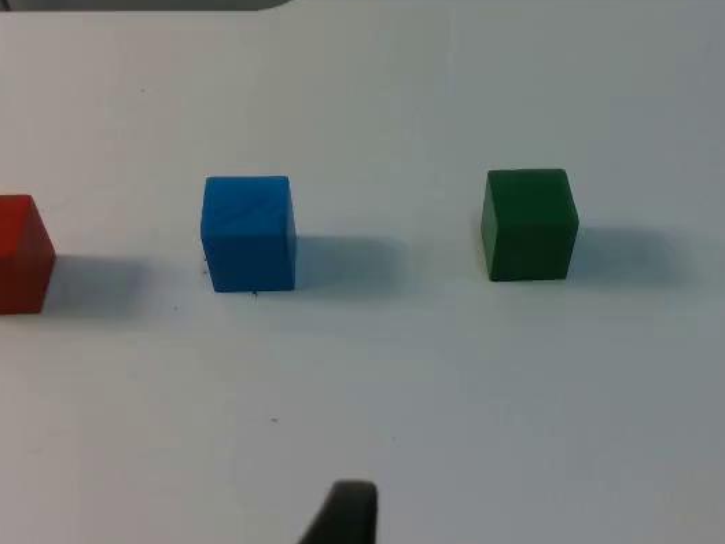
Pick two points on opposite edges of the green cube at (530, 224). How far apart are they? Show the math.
Actual size ≈ 6.6 cm
Edges: (529, 171), (532, 279)
Apparent size = √((532 - 529)² + (279 - 171)²) = 108 px
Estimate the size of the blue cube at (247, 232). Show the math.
Actual size ≈ 6.7 cm
Edges: (246, 178), (249, 290)
Apparent size = √((249 - 246)² + (290 - 178)²) = 112 px
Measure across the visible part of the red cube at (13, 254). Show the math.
Actual size ≈ 6.8 cm
Edges: (13, 195), (13, 313)
Apparent size = 313 - 195 = 118 px
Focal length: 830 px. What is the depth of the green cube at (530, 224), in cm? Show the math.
Distance = focal length · actual size / apparent size = 830 · 6.6 / 108 = 50.7 cm
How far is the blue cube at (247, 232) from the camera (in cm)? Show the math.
Distance = focal length · actual size / apparent size = 830 · 6.7 / 112 = 49.7 cm
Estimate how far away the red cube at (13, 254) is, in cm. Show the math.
Distance = focal length · actual size / apparent size = 830 · 6.8 / 118 = 47.8 cm
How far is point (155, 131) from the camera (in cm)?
60.8
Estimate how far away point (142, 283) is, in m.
0.512
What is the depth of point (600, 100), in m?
0.644
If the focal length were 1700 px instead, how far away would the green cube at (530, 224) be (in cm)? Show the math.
Distance = focal length · actual size / apparent size = 1700 · 6.6 / 108 = 103.9 cm
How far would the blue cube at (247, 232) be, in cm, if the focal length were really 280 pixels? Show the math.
Distance = focal length · actual size / apparent size = 280 · 6.7 / 112 = 16.8 cm
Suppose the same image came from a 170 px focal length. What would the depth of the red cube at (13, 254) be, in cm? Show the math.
Distance = focal length · actual size / apparent size = 170 · 6.8 / 118 = 9.8 cm
